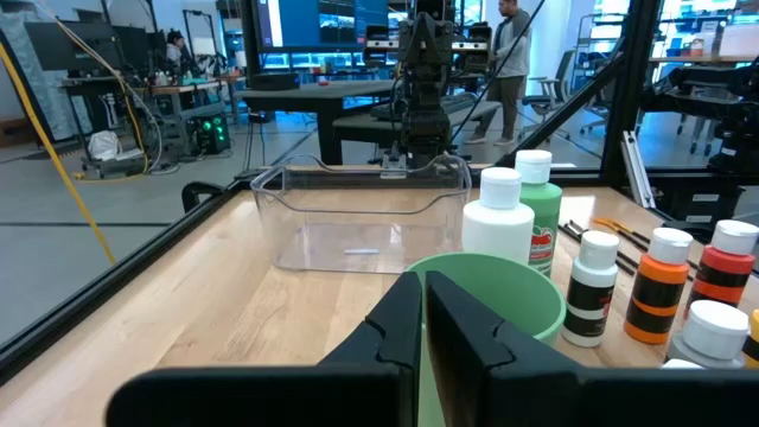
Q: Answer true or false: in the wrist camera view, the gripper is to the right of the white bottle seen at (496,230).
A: false
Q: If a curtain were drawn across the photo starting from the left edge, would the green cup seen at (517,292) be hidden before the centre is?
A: no
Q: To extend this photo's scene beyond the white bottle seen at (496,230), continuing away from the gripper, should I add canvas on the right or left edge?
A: right
